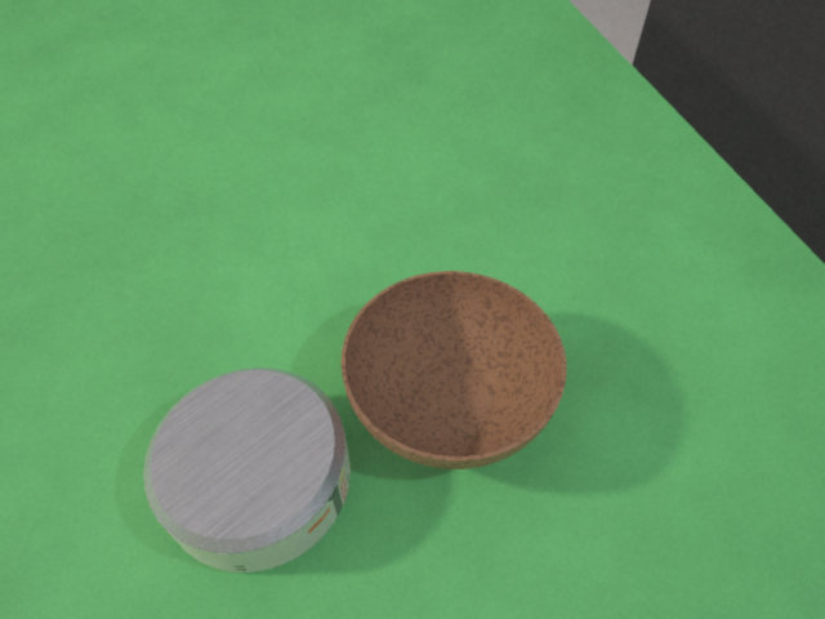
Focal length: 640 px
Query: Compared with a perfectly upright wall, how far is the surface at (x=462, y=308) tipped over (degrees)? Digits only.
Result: 33
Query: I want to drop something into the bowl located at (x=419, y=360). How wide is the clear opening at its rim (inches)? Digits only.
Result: 4
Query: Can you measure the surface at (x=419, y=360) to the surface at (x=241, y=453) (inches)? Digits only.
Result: 4
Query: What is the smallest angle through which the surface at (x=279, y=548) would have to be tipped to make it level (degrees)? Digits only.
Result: 89
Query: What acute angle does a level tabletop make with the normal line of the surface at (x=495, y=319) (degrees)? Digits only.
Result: 32
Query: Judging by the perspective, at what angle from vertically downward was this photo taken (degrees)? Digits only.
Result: 37
